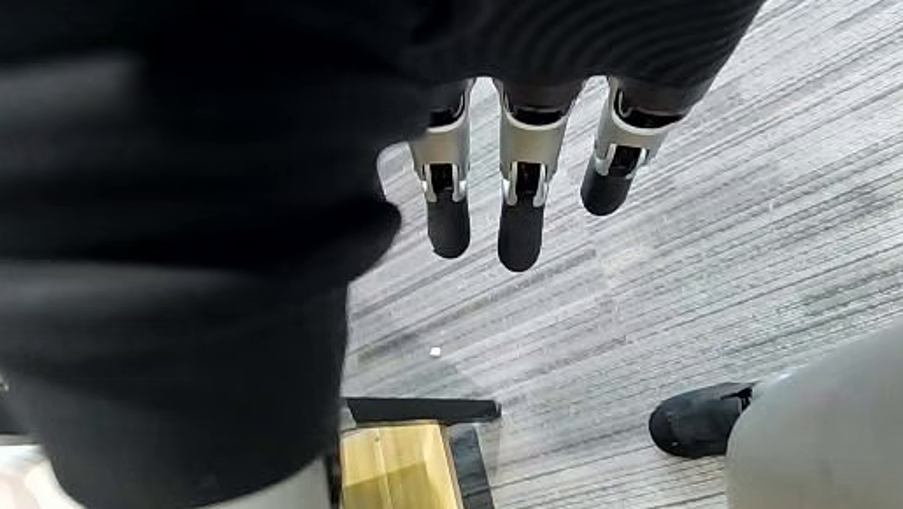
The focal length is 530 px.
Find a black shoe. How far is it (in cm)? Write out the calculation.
Location: (693, 422)
Edge pixels: (700, 390), (700, 457)
Span in pixels = 457 - 390 = 67 px
Physical span ≈ 6.5 cm
Distance = focal length * physical span / span in pixels = 530 * 6.5 / 67 = 51.4 cm
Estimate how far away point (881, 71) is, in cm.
50.9
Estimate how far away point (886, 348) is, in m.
0.14
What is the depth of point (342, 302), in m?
0.06
